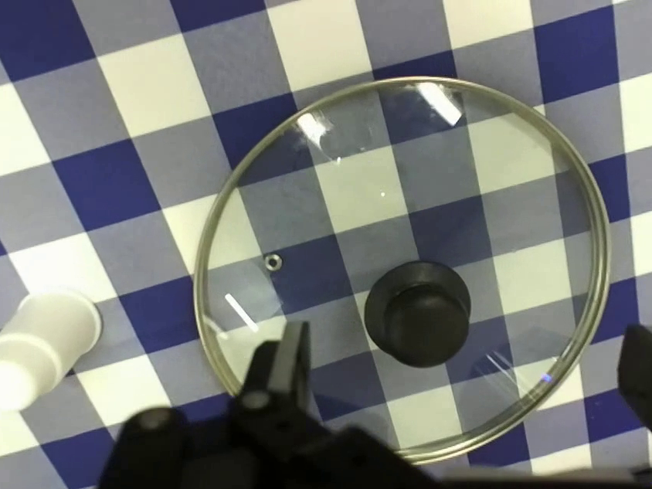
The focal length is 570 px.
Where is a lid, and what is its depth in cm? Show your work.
Location: (408, 232)
Endpoints: (224, 188), (594, 329)
Span in the image = √((594 - 224)² + (329 - 188)²) = 396 px
Real span ≈ 24.4 cm
Distance from the camera = focal length × real span / span in the image = 570 × 24.4 / 396 = 35.1 cm
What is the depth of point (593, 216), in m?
0.338
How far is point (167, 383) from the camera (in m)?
0.358
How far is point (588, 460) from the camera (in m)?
0.414
